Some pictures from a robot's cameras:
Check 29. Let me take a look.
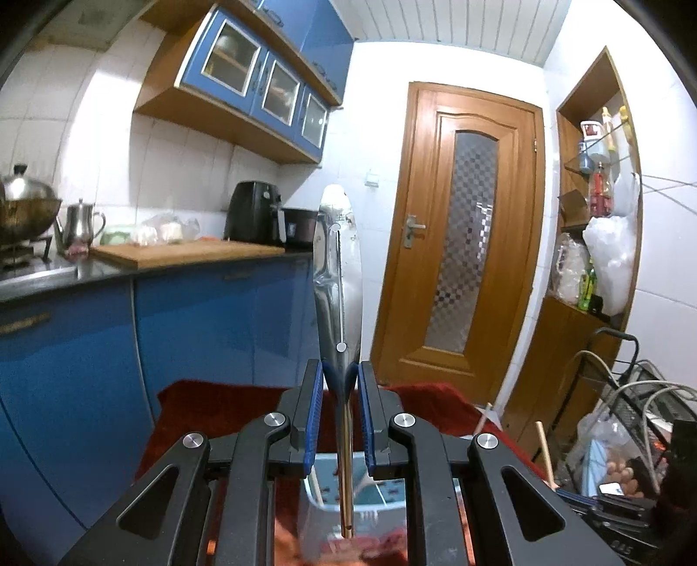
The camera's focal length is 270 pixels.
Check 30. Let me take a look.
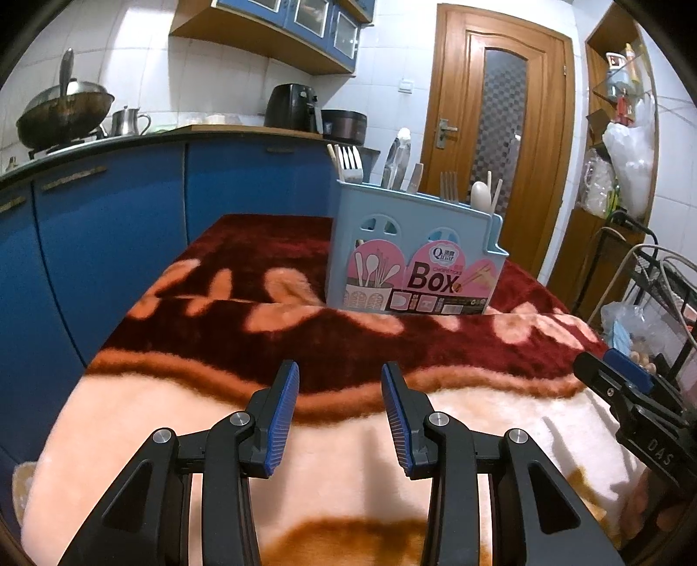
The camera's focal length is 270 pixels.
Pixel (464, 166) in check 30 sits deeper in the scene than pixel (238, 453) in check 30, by 1198 mm.
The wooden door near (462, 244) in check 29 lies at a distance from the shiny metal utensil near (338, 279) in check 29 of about 1425 mm.
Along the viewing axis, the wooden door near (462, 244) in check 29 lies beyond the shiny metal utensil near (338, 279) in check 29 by 1231 mm.
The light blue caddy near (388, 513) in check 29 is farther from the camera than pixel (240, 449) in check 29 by 94 mm.
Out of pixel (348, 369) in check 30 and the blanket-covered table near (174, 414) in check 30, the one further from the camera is pixel (348, 369) in check 30.
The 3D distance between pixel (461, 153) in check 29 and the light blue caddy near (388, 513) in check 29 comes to 1598 mm.
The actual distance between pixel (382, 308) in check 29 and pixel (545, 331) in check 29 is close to 928 mm.
